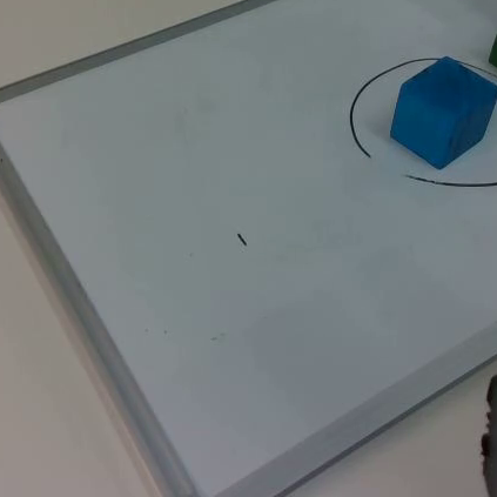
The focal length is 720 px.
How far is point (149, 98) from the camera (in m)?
0.576
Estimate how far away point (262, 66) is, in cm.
60.0
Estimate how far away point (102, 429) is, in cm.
39.9
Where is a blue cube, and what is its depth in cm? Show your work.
Pixel: (448, 102)
Edges: (416, 153), (468, 69)
Size in pixels = √((468 - 416)² + (153 - 69)²) = 99 px
Real size ≈ 6.8 cm
Depth = focal length × real size / size in pixels = 720 × 6.8 / 99 = 49.5 cm
